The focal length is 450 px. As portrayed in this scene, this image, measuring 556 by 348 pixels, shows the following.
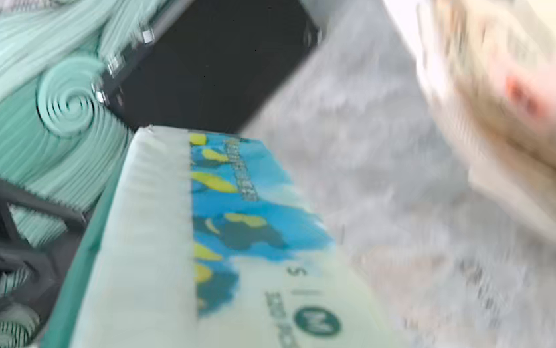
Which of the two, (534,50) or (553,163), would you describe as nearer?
(534,50)

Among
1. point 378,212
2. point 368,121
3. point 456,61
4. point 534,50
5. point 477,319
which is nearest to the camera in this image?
point 534,50

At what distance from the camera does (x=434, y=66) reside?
10.42 inches

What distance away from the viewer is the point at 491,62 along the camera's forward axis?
23.7cm

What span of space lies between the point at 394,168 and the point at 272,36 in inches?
9.93

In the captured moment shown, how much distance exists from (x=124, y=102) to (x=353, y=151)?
301 millimetres

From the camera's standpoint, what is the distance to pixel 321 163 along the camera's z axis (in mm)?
605

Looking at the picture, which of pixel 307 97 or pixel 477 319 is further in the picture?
pixel 307 97

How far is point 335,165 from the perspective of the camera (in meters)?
0.594

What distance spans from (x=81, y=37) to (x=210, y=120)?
23.6cm

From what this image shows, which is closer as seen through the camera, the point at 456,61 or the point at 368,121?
the point at 456,61

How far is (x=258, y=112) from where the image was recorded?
2.340 feet

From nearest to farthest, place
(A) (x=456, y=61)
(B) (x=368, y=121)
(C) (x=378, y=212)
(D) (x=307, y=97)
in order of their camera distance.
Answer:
(A) (x=456, y=61), (C) (x=378, y=212), (B) (x=368, y=121), (D) (x=307, y=97)

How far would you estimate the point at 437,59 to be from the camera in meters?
0.259

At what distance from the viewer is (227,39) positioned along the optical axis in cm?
61.8

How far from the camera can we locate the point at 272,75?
0.694 meters

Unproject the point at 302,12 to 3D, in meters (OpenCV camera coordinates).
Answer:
(0.032, -0.224, 0.674)

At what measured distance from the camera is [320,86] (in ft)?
2.255

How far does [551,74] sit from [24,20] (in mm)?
624

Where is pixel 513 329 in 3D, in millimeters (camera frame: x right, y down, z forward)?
(185, 117, 418)

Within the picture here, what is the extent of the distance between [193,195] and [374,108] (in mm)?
518

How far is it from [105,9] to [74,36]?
0.064 m

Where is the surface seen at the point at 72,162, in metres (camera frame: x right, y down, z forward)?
(-0.339, -0.018, 0.687)
